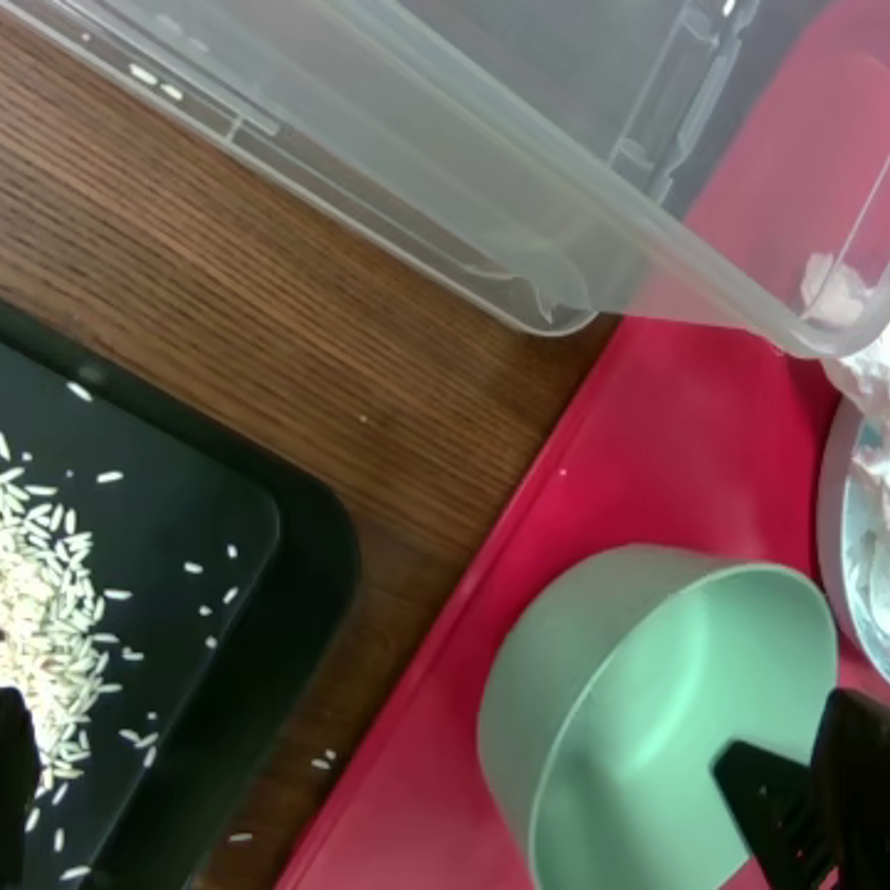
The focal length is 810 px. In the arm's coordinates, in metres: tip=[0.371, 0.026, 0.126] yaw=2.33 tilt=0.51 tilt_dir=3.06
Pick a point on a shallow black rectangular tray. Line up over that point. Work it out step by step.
Shallow black rectangular tray: at (208, 495)
Spot straight below the gripper: (236, 511)
Offset right in the picture ≈ -0.007 m
Offset up in the picture ≈ 0.004 m
Picture right, in the arm's axes = (cos(yaw), sin(yaw)) = (cos(2.33), sin(2.33)) = (-0.688, 0.725)
Picture up, in the arm's axes = (-sin(yaw), cos(yaw)) = (-0.725, -0.688)
Move = offset right * picture right + offset up * picture up = -0.007 * (-0.688, 0.725) + 0.004 * (-0.725, -0.688) = (0.002, -0.008) m
Target = tip + move = (0.371, 0.026) + (0.002, -0.008) = (0.373, 0.018) m
Length of the move = sqrt(0.002^2 + (-0.008)^2) = 0.008 m
Lined up before the move (within 0.02 m)? 0.008 < 0.02, so yes
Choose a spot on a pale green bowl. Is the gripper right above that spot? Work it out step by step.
Pale green bowl: at (668, 651)
Spot straight below the gripper: (236, 511)
Offset right in the picture ≈ 0.143 m
Offset up in the picture ≈ -0.057 m
Picture right, in the arm's axes = (cos(yaw), sin(yaw)) = (cos(2.33), sin(2.33)) = (-0.688, 0.725)
Picture up, in the arm's axes = (-sin(yaw), cos(yaw)) = (-0.725, -0.688)
Move = offset right * picture right + offset up * picture up = 0.143 * (-0.688, 0.725) + (-0.057) * (-0.725, -0.688) = (-0.057, 0.143) m
Target = tip + move = (0.371, 0.026) + (-0.057, 0.143) = (0.314, 0.169) m
Length of the move = sqrt((-0.057)^2 + 0.143^2) = 0.154 m
Lined up (within 0.02 m)? 0.154 >= 0.02, so no
